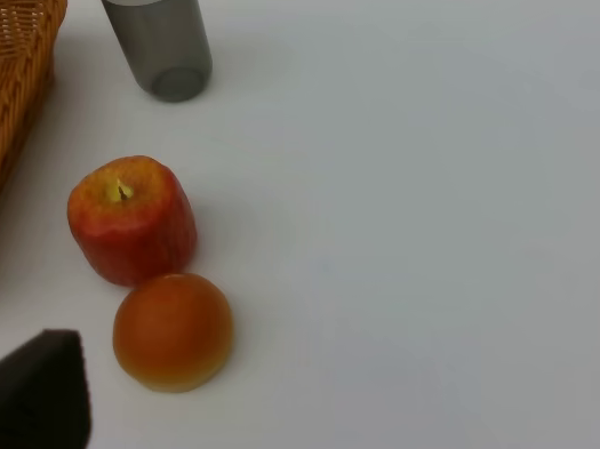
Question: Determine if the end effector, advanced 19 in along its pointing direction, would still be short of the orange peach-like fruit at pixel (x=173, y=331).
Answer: No

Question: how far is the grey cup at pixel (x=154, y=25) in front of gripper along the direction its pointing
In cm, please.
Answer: Approx. 40.0 cm.

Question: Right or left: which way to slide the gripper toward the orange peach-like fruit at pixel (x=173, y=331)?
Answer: Hmm, left.

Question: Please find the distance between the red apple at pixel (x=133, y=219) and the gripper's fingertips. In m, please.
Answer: I estimate 0.301 m.

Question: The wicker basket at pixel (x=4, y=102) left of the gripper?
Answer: Yes

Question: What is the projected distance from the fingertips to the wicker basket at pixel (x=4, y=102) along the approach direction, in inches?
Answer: 14.0 in along the approach axis.

